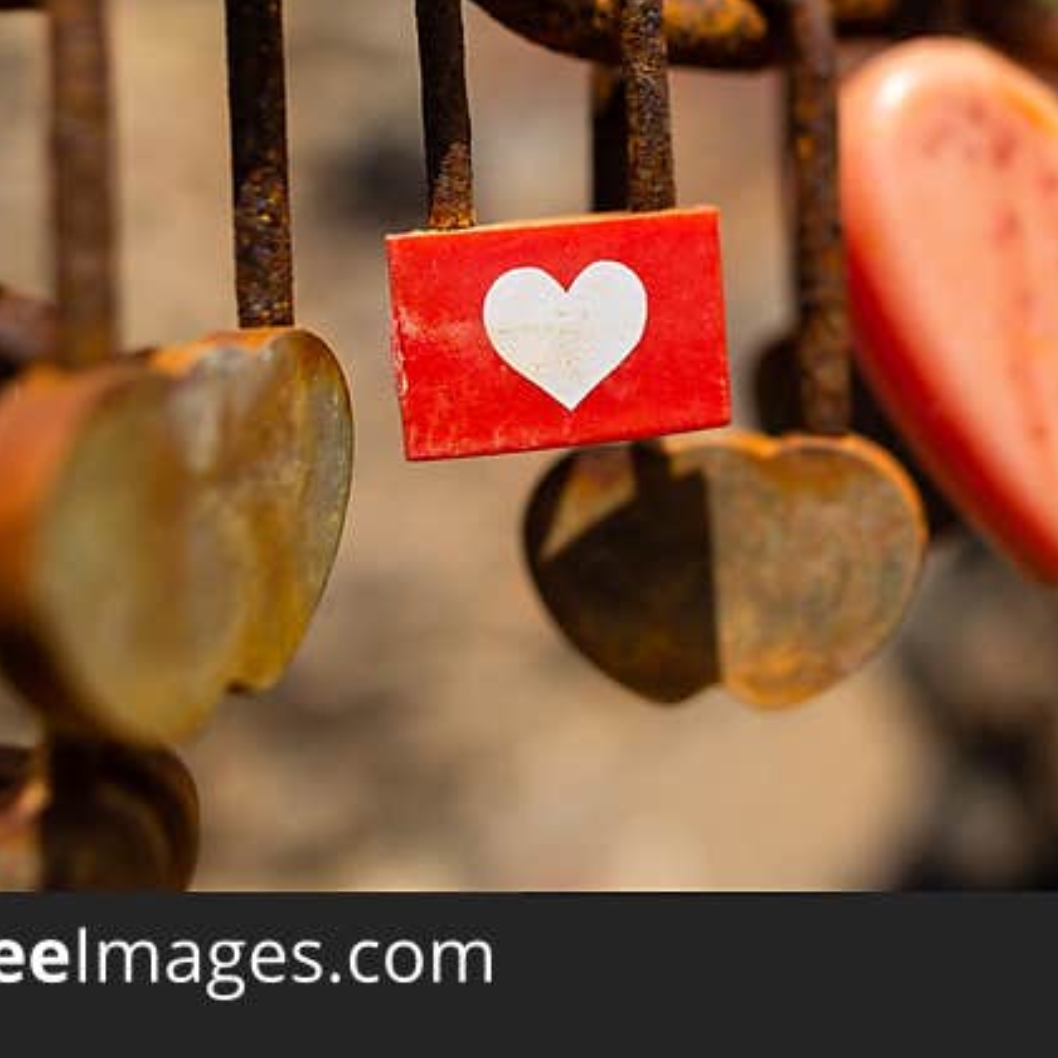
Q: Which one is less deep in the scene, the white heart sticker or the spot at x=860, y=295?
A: The white heart sticker
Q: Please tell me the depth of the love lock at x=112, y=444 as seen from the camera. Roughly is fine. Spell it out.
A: Six inches
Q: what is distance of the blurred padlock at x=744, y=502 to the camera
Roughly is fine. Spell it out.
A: Eight inches
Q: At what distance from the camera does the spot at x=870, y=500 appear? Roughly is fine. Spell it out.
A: Eight inches
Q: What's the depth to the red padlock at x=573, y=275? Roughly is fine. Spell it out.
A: Seven inches
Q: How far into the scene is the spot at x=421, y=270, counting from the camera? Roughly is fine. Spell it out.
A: Seven inches
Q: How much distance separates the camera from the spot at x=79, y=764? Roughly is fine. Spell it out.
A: Six inches
